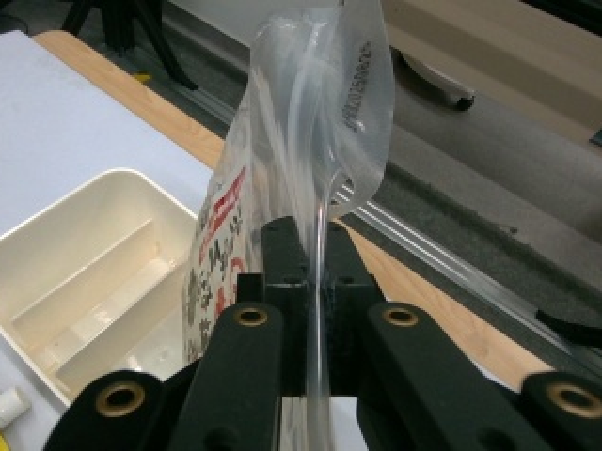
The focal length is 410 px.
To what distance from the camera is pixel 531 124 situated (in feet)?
5.96

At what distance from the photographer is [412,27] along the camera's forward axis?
49.09 inches

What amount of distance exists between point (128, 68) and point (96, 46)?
0.17 metres

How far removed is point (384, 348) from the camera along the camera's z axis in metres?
0.06

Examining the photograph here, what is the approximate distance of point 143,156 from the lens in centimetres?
44.2

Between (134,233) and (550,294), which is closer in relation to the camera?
(134,233)

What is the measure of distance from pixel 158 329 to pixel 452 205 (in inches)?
49.89

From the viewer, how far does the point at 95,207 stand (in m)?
0.31

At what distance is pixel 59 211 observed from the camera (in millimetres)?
283

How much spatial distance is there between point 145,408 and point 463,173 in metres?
1.61

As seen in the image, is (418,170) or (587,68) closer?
(587,68)

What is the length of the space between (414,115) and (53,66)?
1430 mm

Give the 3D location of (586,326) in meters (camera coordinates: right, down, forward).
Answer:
(0.761, 0.270, 1.164)

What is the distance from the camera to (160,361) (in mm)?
319

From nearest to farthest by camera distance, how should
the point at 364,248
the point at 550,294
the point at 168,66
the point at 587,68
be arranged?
the point at 364,248 < the point at 587,68 < the point at 550,294 < the point at 168,66

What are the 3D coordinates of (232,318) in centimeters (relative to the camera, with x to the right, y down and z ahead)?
(-1.2, 1.6, 6.9)

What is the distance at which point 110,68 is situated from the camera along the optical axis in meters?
0.54

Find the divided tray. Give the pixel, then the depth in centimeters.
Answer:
(83, 282), 29.5 centimeters
